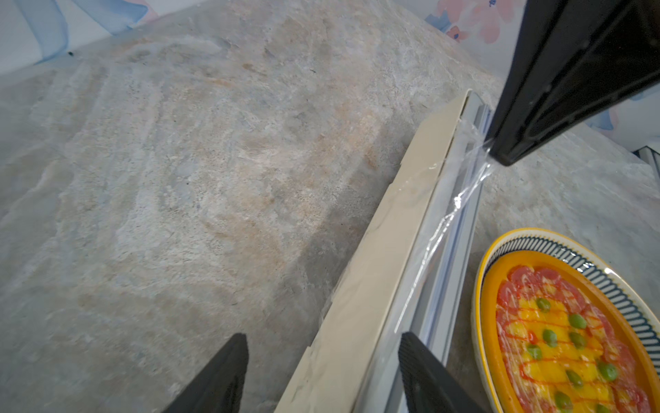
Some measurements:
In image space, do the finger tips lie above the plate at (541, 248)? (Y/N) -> N
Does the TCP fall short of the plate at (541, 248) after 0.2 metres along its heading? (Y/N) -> N
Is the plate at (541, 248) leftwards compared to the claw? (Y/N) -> N
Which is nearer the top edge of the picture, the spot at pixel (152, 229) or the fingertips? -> the spot at pixel (152, 229)
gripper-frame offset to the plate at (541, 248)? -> right by 0.216 metres, down by 0.048 metres, forward by 0.126 metres
